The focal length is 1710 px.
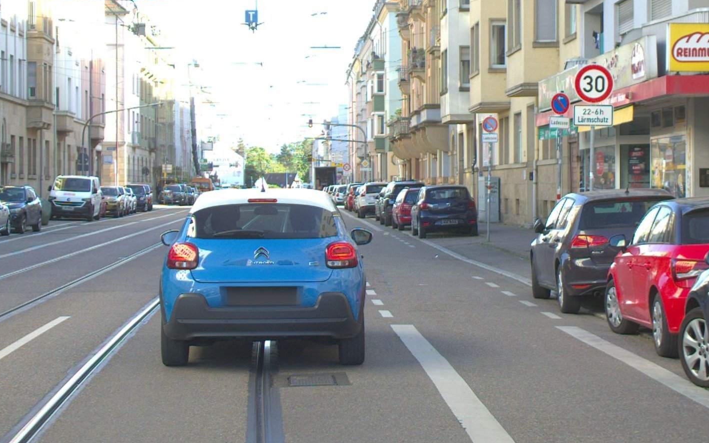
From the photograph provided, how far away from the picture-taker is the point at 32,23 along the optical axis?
78131mm

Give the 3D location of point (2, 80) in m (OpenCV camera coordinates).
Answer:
(-13.50, -5.37, 65.31)

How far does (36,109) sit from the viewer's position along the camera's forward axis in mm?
79051

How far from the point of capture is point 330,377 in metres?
13.5

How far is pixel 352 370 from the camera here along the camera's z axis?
13956mm

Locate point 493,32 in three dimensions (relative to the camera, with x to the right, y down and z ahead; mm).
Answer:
(4839, -6556, 59604)

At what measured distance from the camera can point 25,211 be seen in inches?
2094

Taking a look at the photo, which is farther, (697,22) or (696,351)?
(697,22)

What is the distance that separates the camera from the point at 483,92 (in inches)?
2722

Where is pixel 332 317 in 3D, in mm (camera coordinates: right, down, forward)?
(-167, 737, 13308)

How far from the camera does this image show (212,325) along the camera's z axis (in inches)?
522

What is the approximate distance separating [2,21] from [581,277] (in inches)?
1925

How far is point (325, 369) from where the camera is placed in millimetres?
14148

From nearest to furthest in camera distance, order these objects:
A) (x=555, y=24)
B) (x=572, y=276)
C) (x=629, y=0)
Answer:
(x=572, y=276) → (x=629, y=0) → (x=555, y=24)

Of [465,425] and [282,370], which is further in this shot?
[282,370]

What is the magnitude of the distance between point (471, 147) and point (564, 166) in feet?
92.9

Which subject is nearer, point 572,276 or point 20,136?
point 572,276

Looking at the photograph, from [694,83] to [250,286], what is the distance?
1685cm

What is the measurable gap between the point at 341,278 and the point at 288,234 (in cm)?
53

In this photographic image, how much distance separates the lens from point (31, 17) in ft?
256

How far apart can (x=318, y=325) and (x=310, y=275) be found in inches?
15.3

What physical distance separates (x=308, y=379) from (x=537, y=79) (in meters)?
35.2

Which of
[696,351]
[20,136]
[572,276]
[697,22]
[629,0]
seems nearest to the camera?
[696,351]
